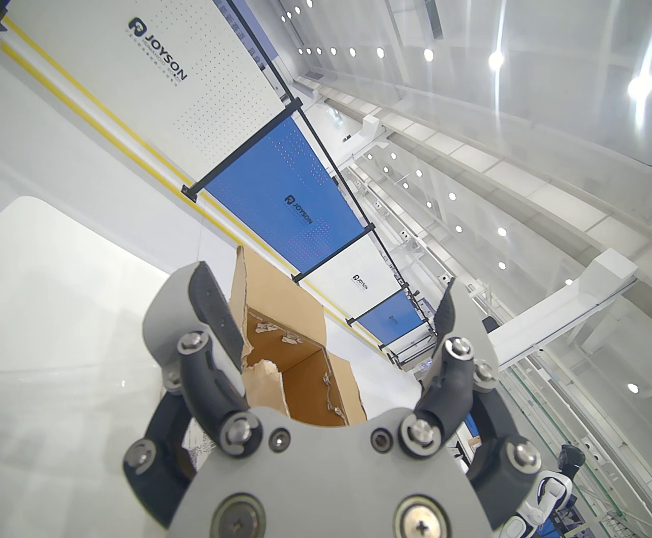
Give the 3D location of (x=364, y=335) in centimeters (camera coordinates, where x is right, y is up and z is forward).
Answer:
(58.2, -118.6, 432.2)

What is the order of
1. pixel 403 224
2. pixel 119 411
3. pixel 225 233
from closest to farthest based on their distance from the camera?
1. pixel 119 411
2. pixel 225 233
3. pixel 403 224

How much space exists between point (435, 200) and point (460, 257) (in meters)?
2.416

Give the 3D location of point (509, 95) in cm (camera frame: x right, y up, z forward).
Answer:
(521.7, 512.1, 673.9)

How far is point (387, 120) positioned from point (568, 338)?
10.359 meters

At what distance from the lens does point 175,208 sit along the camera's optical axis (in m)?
1.719

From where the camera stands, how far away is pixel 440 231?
9.529m

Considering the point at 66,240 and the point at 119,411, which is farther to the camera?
the point at 66,240

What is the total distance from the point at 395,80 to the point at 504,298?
355.08 inches

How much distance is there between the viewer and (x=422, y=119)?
898.9cm

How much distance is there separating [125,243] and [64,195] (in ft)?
1.025

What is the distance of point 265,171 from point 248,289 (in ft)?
6.261

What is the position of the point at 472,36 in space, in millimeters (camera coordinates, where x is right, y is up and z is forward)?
(3981, 6620, 6352)

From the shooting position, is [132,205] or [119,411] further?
[132,205]

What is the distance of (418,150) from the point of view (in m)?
9.665

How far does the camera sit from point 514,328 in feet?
19.380

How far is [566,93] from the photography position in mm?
5538

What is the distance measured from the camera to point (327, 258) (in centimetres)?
293.4

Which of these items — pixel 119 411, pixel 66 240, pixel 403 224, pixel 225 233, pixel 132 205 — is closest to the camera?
pixel 119 411

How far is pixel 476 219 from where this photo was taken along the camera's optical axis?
876.3 centimetres

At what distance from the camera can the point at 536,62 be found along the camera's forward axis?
561.5 centimetres

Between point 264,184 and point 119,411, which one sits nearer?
point 119,411

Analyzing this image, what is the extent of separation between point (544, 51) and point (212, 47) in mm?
8169
